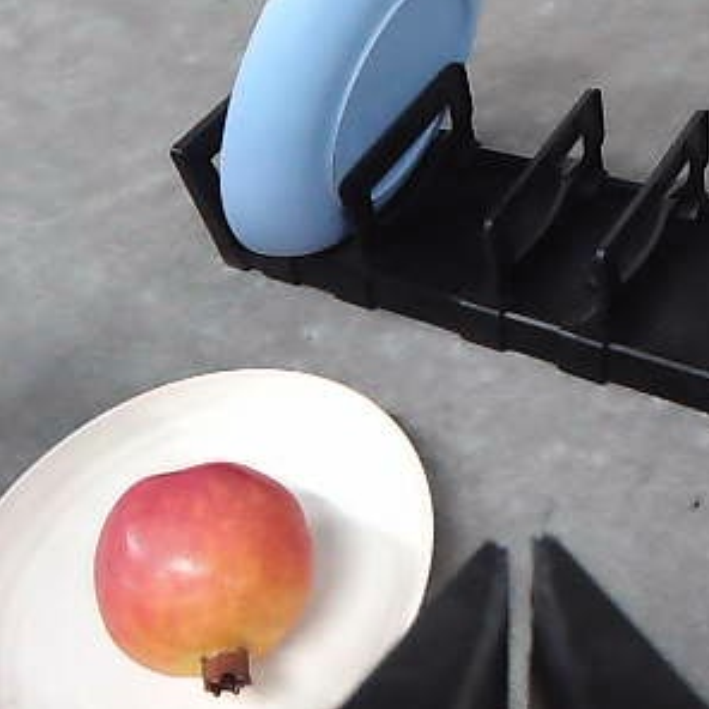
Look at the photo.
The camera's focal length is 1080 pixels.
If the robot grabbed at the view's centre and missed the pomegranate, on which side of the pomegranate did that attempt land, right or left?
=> right
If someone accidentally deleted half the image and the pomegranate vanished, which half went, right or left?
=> left
